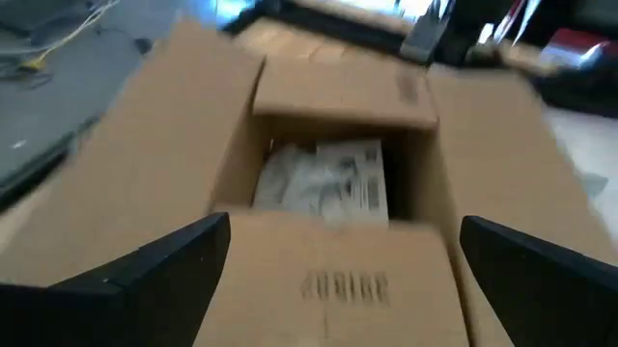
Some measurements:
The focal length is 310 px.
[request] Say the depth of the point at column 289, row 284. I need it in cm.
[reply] ~17.5 centimeters
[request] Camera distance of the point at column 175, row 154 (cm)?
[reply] ~21.8 centimeters
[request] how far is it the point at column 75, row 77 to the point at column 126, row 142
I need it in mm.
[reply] ~2244 millimeters
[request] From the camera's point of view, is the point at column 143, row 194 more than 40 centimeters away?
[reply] nope
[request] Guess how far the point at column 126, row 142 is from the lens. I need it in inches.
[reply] ~8.5 inches
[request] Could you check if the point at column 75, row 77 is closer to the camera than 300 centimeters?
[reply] yep
